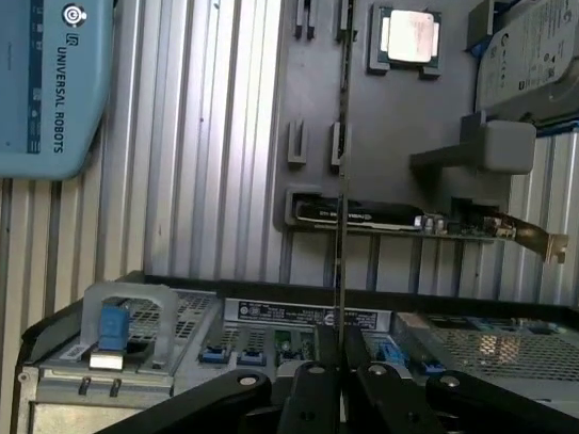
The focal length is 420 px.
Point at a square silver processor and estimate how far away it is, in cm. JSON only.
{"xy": [408, 31], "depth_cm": 35.4}
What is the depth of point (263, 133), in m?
0.367
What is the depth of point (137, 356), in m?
0.211
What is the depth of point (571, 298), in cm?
39.6
